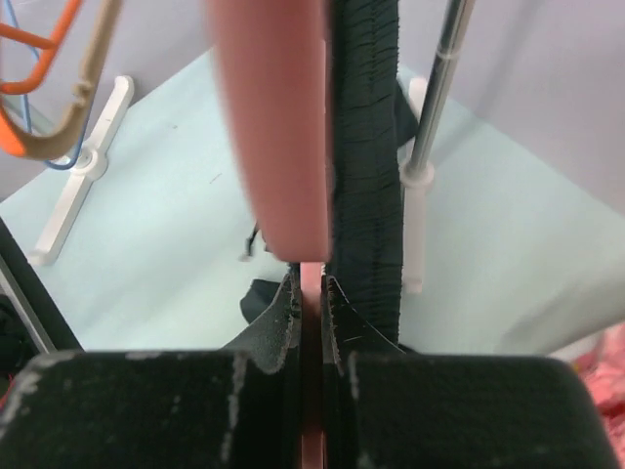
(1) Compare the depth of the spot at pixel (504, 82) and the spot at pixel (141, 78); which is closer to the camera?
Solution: The spot at pixel (504, 82)
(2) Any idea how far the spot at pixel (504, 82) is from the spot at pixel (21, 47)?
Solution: 71.6cm
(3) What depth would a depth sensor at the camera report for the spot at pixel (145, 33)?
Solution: 68.5cm
